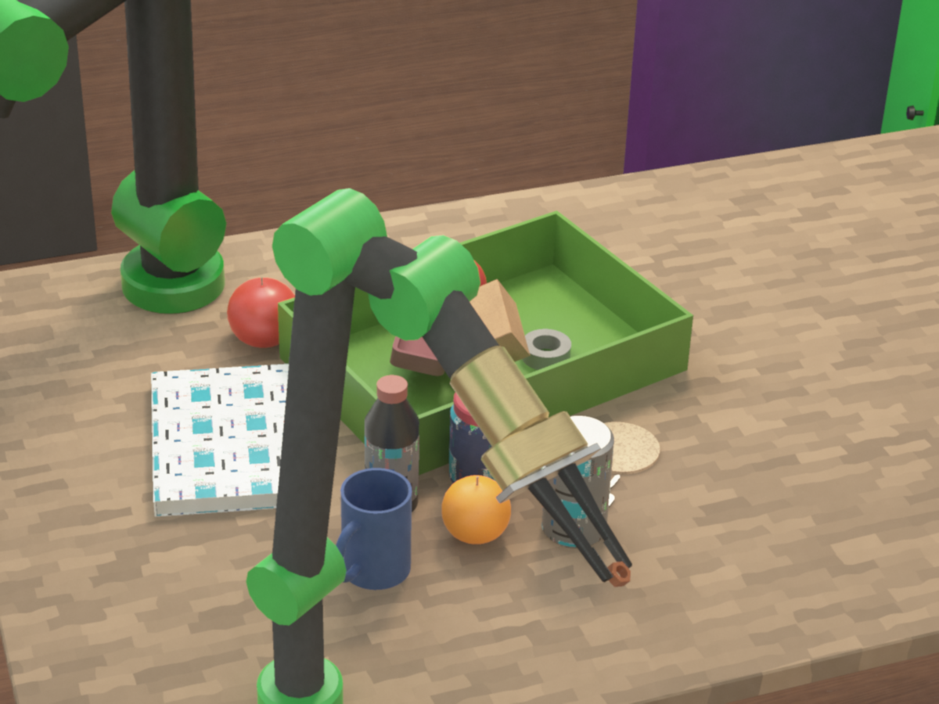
Comparing how far the bottle at (393, 432) and the point at (882, 150) are from the camera, the farther is the point at (882, 150).
From the viewpoint of this photo, the book at (217, 439) is two hundred eight centimetres away.
From where the picture was taken, the mug at (375, 528) is about one hundred eighty-eight centimetres away.
As far as I can tell, the point at (241, 436) is two hundred nine centimetres from the camera.
Measured point to point, the book at (217, 439) and the bottle at (393, 432) are twenty-three centimetres apart.
In the depth comparison of the point at (634, 358) and the point at (654, 139), the closer one is the point at (634, 358).
In camera coordinates, the point at (113, 229) has a depth of four hundred fourteen centimetres.
